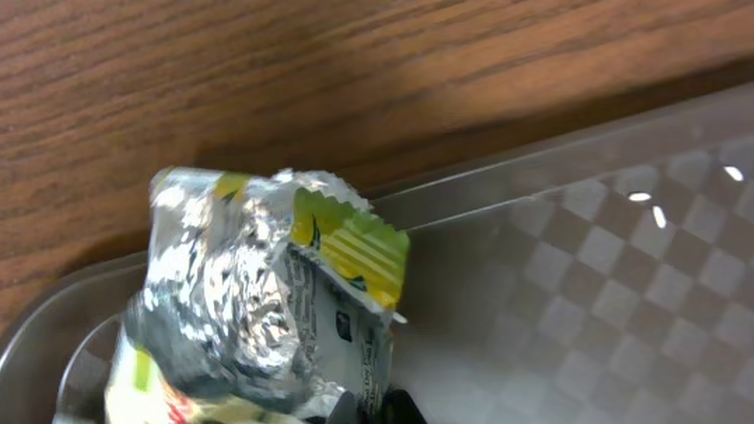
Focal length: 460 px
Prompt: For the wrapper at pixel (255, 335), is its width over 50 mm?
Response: yep

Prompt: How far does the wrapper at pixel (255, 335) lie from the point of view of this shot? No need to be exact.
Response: 9 cm

